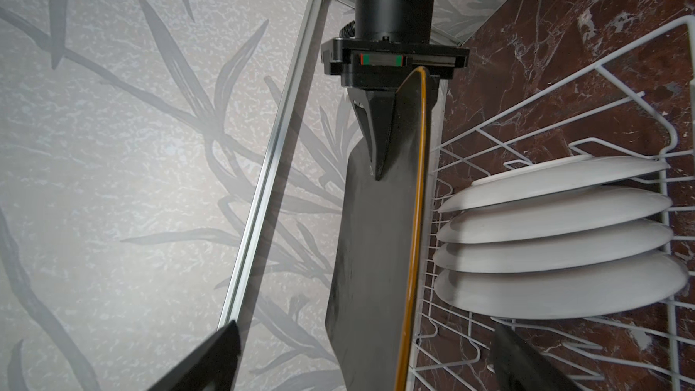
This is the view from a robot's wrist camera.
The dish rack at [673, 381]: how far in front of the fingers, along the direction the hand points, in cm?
6.5cm more.
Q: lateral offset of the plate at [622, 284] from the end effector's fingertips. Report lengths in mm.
Should be 167mm to the right.
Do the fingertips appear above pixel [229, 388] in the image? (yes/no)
Yes.
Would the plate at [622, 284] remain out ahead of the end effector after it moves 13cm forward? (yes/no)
no
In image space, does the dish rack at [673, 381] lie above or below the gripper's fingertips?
The dish rack at [673, 381] appears below the gripper's fingertips in the picture.
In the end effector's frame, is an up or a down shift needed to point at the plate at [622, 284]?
Go down.
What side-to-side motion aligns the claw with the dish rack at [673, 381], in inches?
I'd say 10.4in to the right.
